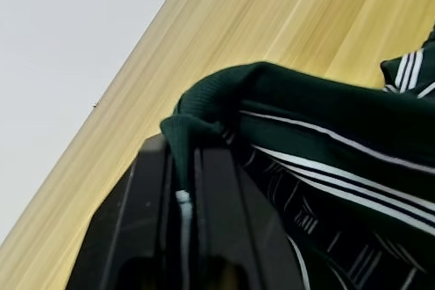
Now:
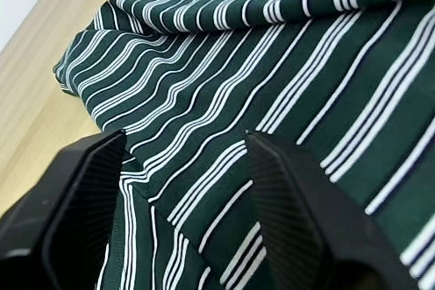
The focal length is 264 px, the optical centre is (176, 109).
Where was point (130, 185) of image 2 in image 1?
hidden
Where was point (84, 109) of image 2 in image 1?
hidden
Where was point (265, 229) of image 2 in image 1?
on the gripper
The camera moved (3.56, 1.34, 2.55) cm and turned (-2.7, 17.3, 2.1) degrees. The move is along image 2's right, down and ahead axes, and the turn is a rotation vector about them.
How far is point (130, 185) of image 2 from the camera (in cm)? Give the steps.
Match in image 1: hidden, so can't triangulate
Depth by eye ≈ 16.6 cm
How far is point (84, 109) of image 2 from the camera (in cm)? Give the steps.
Match in image 1: hidden, so can't triangulate
Depth by eye ≈ 27.6 cm
